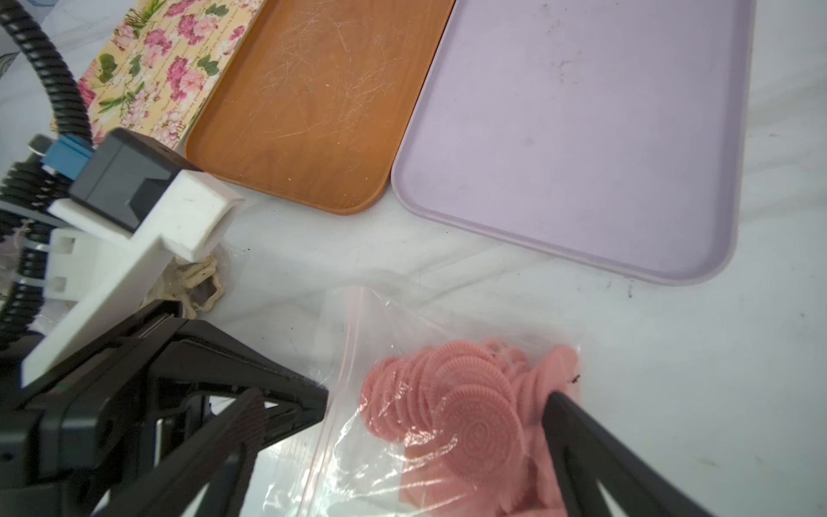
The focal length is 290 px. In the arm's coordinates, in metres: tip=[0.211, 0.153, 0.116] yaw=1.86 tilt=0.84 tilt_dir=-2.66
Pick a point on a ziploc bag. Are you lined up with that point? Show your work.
Ziploc bag: at (411, 424)
Where the gripper would land if lowered straight down: (438, 388)
Gap right in the picture ≈ -0.009 m
Gap up in the picture ≈ -0.014 m
Picture right, in the arm's axes = (cos(yaw), sin(yaw)) = (cos(1.86), sin(1.86)) = (-0.285, 0.958)
Picture up, in the arm's axes = (-sin(yaw), cos(yaw)) = (-0.958, -0.285)
Move = gap right * picture right + gap up * picture up = -0.009 * (-0.285, 0.958) + (-0.014) * (-0.958, -0.285) = (0.016, -0.005) m
Goal = tip + move = (0.211, 0.153) + (0.016, -0.005) = (0.227, 0.148) m
Length of the move = sqrt(0.016^2 + (-0.005)^2) = 0.017 m
Lined up (within 0.02 m)? 0.017 < 0.02, so yes
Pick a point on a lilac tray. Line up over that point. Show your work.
Lilac tray: at (573, 144)
Where the gripper would land if lowered straight down: (438, 388)
Gap right in the picture ≈ 0.108 m
Gap up in the picture ≈ 0.159 m
Picture right, in the arm's axes = (cos(yaw), sin(yaw)) = (cos(1.86), sin(1.86)) = (-0.285, 0.958)
Picture up, in the arm's axes = (-sin(yaw), cos(yaw)) = (-0.958, -0.285)
Move = gap right * picture right + gap up * picture up = 0.108 * (-0.285, 0.958) + 0.159 * (-0.958, -0.285) = (-0.183, 0.058) m
Goal = tip + move = (0.211, 0.153) + (-0.183, 0.058) = (0.028, 0.211) m
Length of the move = sqrt((-0.183)^2 + 0.058^2) = 0.192 m
Lined up already (within 0.02 m)? 0.192 >= 0.02, so no
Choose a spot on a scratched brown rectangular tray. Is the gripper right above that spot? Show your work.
Scratched brown rectangular tray: at (297, 132)
Where the gripper would land if lowered straight down: (438, 388)
Gap right in the picture ≈ -0.128 m
Gap up in the picture ≈ 0.208 m
Picture right, in the arm's axes = (cos(yaw), sin(yaw)) = (cos(1.86), sin(1.86)) = (-0.285, 0.958)
Picture up, in the arm's axes = (-sin(yaw), cos(yaw)) = (-0.958, -0.285)
Move = gap right * picture right + gap up * picture up = -0.128 * (-0.285, 0.958) + 0.208 * (-0.958, -0.285) = (-0.163, -0.182) m
Goal = tip + move = (0.211, 0.153) + (-0.163, -0.182) = (0.048, -0.029) m
Length of the move = sqrt((-0.163)^2 + (-0.182)^2) = 0.244 m
Lined up (within 0.02 m)? 0.244 >= 0.02, so no
